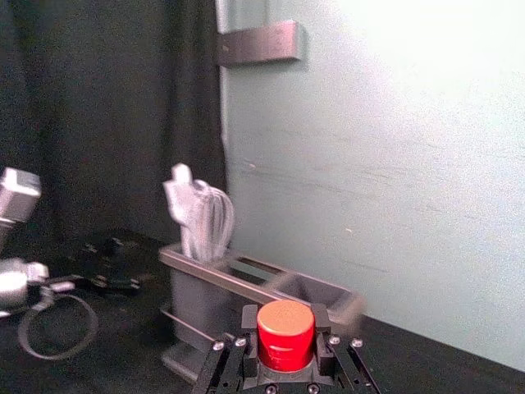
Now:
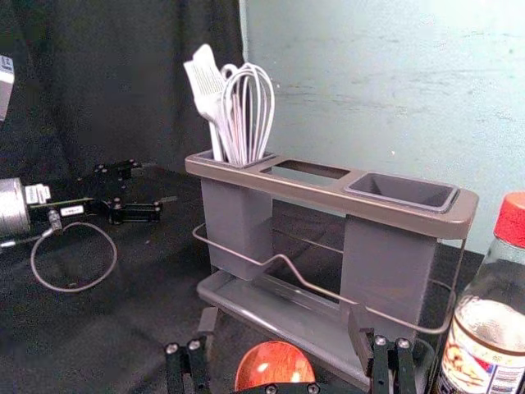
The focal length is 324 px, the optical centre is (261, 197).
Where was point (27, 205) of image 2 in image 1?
[24, 282]
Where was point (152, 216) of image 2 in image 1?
[131, 291]
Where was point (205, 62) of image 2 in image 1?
[183, 180]
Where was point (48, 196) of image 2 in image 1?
[43, 274]
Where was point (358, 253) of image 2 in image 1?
hidden
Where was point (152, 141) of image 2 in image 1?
[136, 209]
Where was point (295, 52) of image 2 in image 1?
[267, 139]
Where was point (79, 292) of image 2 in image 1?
[58, 359]
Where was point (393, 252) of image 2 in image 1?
hidden
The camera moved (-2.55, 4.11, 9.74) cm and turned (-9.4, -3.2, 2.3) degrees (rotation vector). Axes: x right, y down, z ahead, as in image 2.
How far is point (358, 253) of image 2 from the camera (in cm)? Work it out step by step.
Match in image 1: hidden, so can't triangulate
Depth by eye ≈ 23.0 cm
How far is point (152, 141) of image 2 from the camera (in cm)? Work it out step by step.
Match in image 1: (136, 209)
Lens distortion: small
With the camera's turn undone = (136, 209) rotated by (9.4, 3.2, -2.3) degrees = (155, 161)
Shift in y = 161 - 141 = 20 px
Pixels from centre = 161 - 197 = -36 px
Depth = (focal length × move down - pixels from centre × move ahead) / shift = (324 × 4.11 - (-36) × 9.74) / 20 = (1331.64 - (-350.64)) / 20 = 1682.28 / 20 = 84.1 cm
